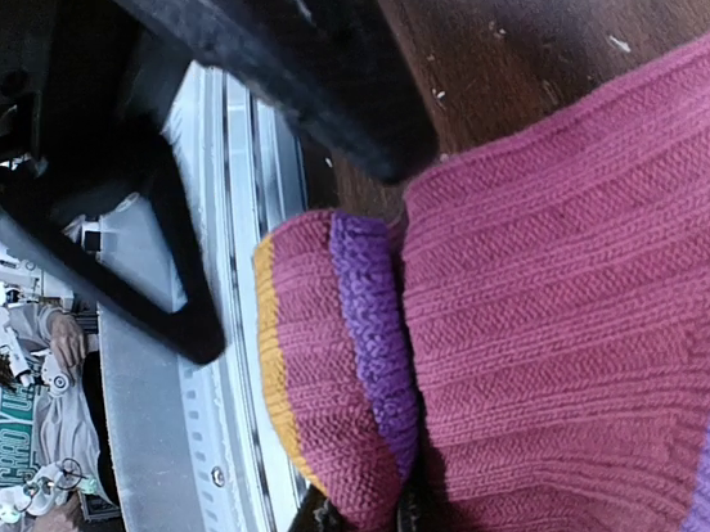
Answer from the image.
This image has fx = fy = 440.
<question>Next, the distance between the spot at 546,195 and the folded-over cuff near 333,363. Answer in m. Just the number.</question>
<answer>0.048</answer>
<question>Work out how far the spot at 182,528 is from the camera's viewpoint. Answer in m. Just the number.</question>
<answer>0.244</answer>
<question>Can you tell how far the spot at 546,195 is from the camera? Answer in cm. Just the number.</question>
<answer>6.6</answer>
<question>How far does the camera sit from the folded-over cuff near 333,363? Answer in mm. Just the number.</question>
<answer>80</answer>
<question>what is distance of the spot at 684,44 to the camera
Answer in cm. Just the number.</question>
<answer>5.3</answer>
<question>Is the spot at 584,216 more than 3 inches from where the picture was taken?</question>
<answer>Nope.</answer>
